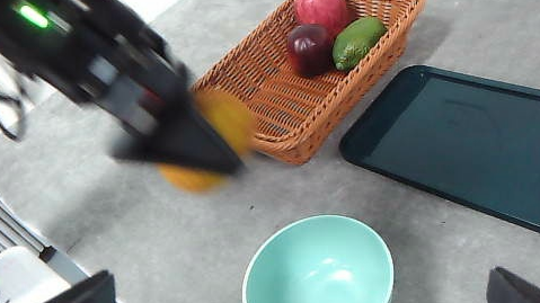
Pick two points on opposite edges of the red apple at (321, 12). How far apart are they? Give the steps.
Real span ≈ 6.3 cm
Edge pixels: (300, 23), (344, 1)
Span in pixels = sqrt((344 - 300)^2 + (23 - 1)^2) = 49 px
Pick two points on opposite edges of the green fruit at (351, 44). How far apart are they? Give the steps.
Real span ≈ 7.3 cm
Edge pixels: (334, 63), (375, 18)
Span in pixels = sqrt((375 - 334)^2 + (63 - 18)^2) = 61 px
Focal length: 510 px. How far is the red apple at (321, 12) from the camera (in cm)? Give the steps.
Depth = focal length * real span / span in pixels = 510 * 6.3 / 49 = 65.6 cm
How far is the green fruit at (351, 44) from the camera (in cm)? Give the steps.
Depth = focal length * real span / span in pixels = 510 * 7.3 / 61 = 61.0 cm
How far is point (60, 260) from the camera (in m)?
0.563
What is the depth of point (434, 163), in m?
0.501
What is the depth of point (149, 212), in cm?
57.4
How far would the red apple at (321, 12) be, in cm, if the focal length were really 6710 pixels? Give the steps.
Depth = focal length * real span / span in pixels = 6710 * 6.3 / 49 = 862.7 cm
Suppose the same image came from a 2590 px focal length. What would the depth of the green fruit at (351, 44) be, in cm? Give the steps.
Depth = focal length * real span / span in pixels = 2590 * 7.3 / 61 = 310.0 cm
